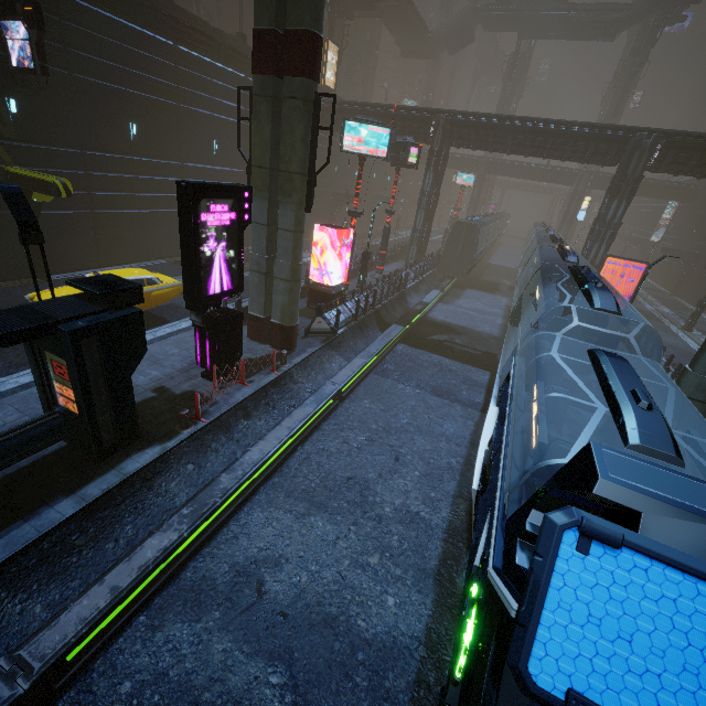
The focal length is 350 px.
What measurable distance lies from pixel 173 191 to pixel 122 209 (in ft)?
11.7

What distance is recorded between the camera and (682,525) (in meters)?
2.80

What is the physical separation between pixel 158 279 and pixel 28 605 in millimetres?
11421

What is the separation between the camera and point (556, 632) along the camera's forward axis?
8.43 feet

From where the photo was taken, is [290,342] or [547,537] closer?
[547,537]

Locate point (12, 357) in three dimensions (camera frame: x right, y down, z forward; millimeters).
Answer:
(-10951, 160, 11359)

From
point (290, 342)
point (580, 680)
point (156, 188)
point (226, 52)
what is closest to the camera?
point (580, 680)

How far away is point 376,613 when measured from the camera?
7254mm

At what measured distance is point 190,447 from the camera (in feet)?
31.0

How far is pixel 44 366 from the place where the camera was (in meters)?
7.79

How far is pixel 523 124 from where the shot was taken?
2644cm

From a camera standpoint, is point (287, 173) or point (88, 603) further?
point (287, 173)

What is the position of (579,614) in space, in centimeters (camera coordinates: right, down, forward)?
(165, 191, 257)

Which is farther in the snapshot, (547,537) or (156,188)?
(156,188)

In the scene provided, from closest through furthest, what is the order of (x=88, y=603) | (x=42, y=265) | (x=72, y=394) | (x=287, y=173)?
(x=88, y=603) < (x=72, y=394) < (x=287, y=173) < (x=42, y=265)

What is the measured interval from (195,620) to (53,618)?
2251 millimetres

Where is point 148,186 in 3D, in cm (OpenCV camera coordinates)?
(-1227, -996, 2117)

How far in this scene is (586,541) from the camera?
8.76ft

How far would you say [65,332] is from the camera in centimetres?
669

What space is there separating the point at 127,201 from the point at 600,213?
108 ft

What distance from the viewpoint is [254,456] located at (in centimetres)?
962

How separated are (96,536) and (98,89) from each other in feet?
68.6

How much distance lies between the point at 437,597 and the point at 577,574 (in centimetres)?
629
